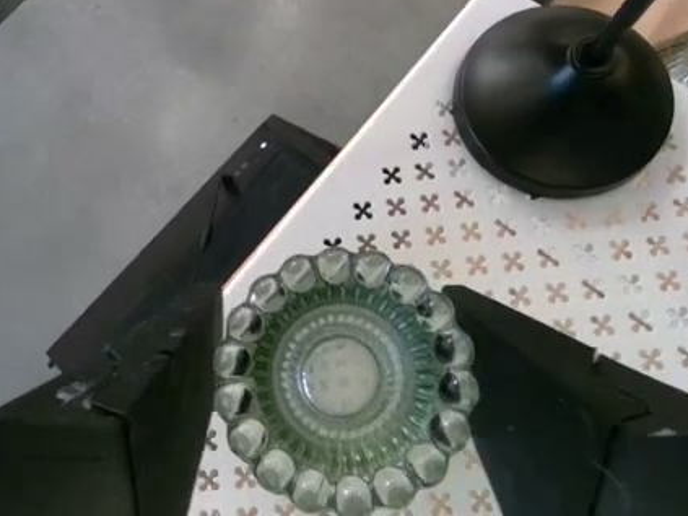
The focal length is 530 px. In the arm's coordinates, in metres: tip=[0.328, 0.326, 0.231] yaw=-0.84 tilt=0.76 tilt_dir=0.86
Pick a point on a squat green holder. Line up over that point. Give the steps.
Squat green holder: at (347, 378)
Going straight down, the gripper lands at: (335, 322)
Gap right in the picture: about 0.002 m
Gap up in the picture: about -0.014 m
Picture right, in the arm's axes = (cos(yaw), sin(yaw)) = (cos(-0.84), sin(-0.84)) = (0.667, -0.745)
Picture up, in the arm's axes = (-sin(yaw), cos(yaw)) = (0.745, 0.667)
Move = gap right * picture right + gap up * picture up = 0.002 * (0.667, -0.745) + (-0.014) * (0.745, 0.667) = (-0.009, -0.011) m
New position = tip + move = (0.328, 0.326) + (-0.009, -0.011) = (0.319, 0.315) m
Distance to move = sqrt((-0.009)^2 + (-0.011)^2) = 0.014 m
Already lined up (within 0.02 m)? 0.014 < 0.02, so yes
